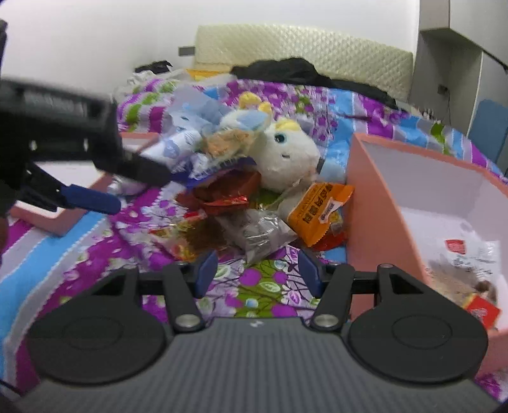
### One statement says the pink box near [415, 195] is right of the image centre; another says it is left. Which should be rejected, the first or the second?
the second

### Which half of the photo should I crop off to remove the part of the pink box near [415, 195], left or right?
right

